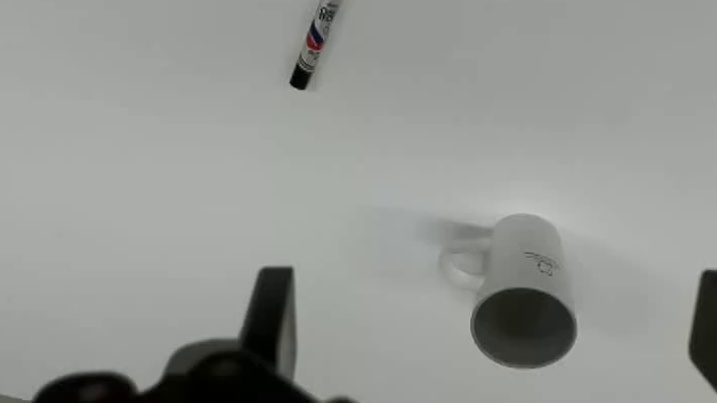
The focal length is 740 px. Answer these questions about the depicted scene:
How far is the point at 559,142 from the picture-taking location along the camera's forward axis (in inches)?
25.70

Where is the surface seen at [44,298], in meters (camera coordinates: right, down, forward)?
(-0.367, 0.114, 0.870)

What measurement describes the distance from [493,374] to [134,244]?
41.0cm

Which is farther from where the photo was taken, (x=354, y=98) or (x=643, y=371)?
(x=643, y=371)

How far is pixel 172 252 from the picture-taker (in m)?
0.798

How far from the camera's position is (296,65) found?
0.664 m

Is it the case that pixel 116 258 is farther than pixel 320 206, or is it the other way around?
pixel 116 258

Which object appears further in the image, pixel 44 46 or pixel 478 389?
pixel 478 389

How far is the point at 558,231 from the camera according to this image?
696 millimetres

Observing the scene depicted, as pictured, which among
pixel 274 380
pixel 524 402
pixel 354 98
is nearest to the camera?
pixel 274 380

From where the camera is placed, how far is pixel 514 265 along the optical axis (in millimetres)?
614

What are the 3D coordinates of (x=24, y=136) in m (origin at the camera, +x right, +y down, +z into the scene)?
(-0.340, -0.066, 0.760)

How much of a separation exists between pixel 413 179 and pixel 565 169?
137mm

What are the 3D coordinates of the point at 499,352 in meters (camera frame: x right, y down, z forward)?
(0.115, 0.125, 0.611)

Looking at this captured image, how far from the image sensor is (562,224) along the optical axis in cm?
69.2

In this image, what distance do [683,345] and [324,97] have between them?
1.398 feet

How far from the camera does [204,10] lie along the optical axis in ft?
2.149

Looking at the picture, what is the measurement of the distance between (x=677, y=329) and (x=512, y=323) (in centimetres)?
22.7

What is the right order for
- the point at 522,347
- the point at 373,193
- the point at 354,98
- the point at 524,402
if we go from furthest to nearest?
the point at 524,402 → the point at 373,193 → the point at 354,98 → the point at 522,347

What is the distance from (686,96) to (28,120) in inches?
24.20

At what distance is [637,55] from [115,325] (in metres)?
0.633

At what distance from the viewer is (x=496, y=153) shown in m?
0.670

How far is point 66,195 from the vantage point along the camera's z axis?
787mm
